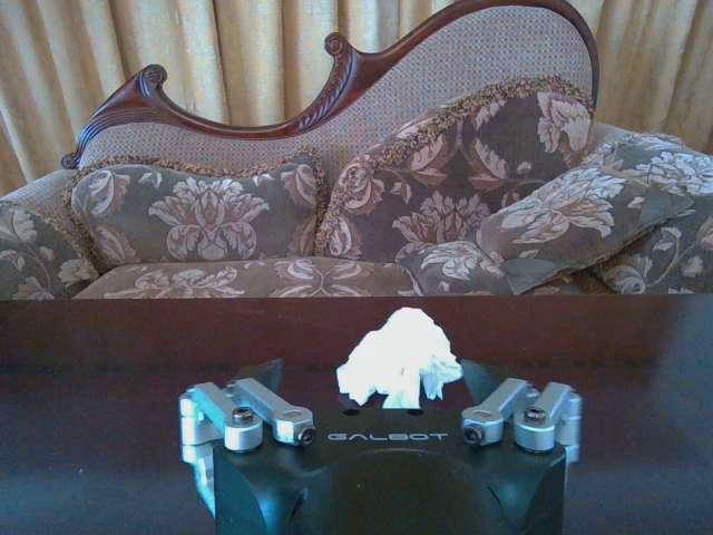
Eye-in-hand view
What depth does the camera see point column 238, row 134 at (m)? Close to 1.387 m.
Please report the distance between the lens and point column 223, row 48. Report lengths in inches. Depth: 69.3 in.
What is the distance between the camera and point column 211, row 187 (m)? Approximately 1.228 m.
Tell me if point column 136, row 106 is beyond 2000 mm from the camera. no
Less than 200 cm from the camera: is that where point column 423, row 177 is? yes
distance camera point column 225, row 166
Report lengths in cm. I'd estimate 130.7 cm.
